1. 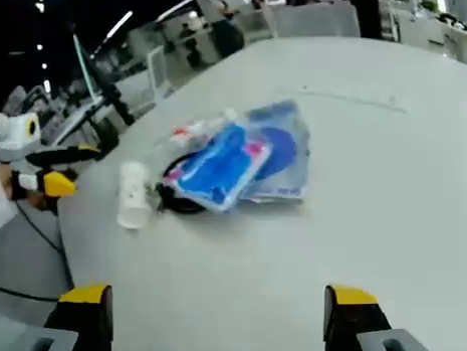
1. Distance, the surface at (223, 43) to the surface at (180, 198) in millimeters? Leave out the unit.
3460
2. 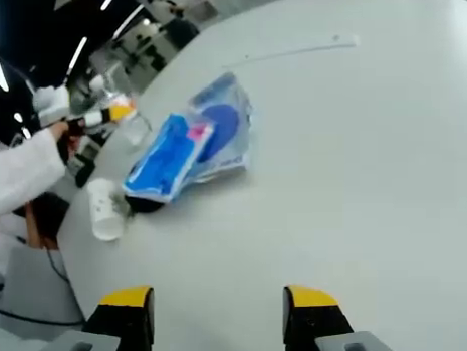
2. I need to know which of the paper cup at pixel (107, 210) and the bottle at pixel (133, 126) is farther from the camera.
bottle
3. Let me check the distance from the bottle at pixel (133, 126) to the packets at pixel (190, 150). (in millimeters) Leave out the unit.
214
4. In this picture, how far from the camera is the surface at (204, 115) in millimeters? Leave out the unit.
323
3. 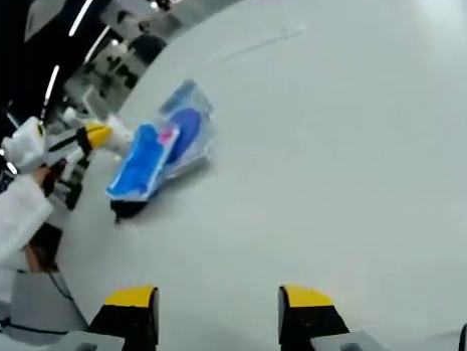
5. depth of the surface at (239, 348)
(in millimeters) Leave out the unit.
125
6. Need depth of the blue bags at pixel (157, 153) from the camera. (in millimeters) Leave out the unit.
286
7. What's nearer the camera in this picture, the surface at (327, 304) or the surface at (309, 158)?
surface at (327, 304)
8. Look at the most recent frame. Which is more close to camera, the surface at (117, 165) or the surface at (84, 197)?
surface at (117, 165)
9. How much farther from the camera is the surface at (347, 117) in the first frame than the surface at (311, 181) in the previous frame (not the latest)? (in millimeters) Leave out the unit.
129
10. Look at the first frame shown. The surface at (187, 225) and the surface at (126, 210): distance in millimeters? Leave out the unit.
85
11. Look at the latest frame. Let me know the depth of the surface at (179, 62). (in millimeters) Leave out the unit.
591
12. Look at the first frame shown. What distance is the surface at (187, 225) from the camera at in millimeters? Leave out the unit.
264
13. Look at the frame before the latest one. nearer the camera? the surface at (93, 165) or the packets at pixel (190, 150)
packets at pixel (190, 150)
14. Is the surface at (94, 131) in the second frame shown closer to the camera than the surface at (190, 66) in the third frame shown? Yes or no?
Yes.
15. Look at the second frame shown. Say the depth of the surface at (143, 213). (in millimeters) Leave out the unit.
284
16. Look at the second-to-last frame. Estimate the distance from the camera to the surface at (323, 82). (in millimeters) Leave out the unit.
245
